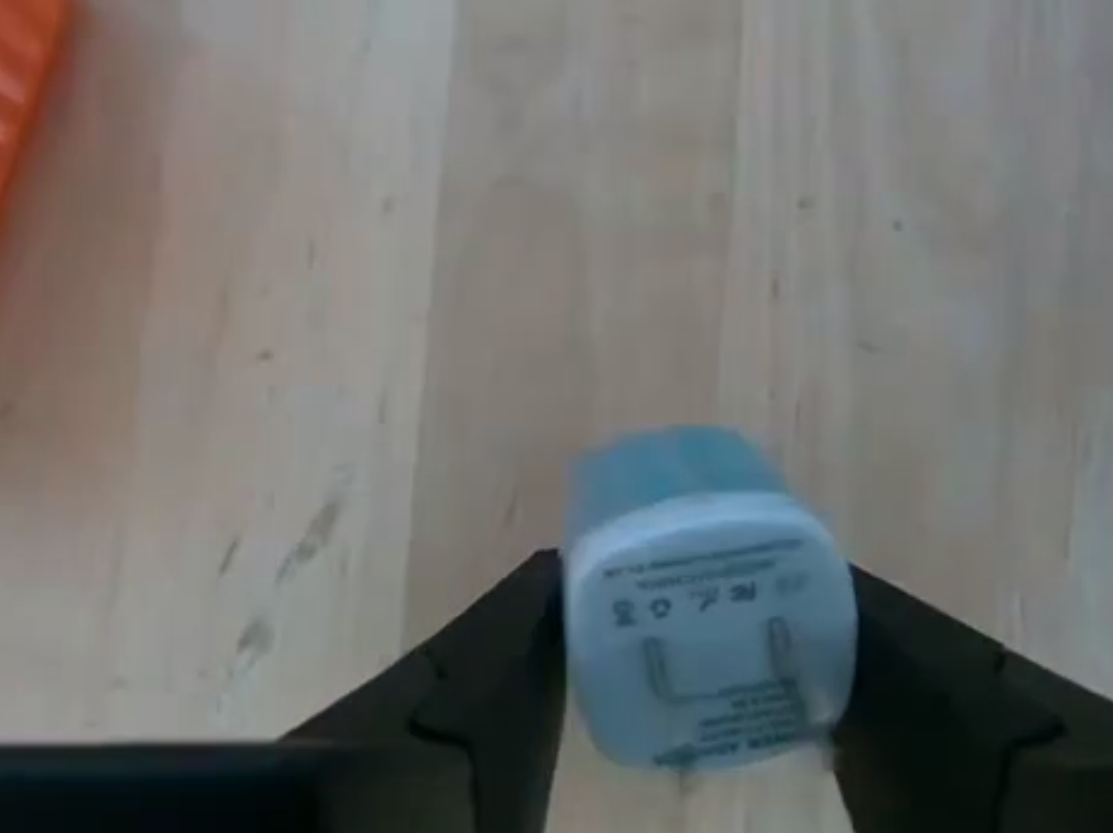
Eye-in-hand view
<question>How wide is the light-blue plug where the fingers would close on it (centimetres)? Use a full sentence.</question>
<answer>The span of the light-blue plug from edge to edge is 3.0 cm.</answer>
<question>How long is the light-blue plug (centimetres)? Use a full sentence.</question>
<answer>The length of the light-blue plug is about 4.2 cm.</answer>
